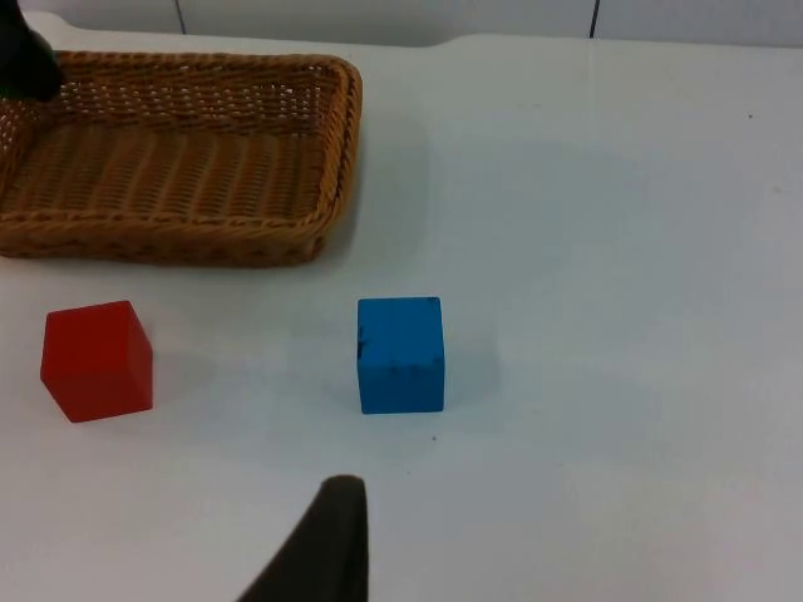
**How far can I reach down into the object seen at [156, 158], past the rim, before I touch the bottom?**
~0.055 metres

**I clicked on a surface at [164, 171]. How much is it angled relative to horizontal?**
~1°

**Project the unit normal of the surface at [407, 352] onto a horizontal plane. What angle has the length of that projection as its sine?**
~1°

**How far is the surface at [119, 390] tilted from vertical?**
~6°

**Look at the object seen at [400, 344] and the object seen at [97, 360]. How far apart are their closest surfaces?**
~0.125 metres

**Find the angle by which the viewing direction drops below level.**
~48°

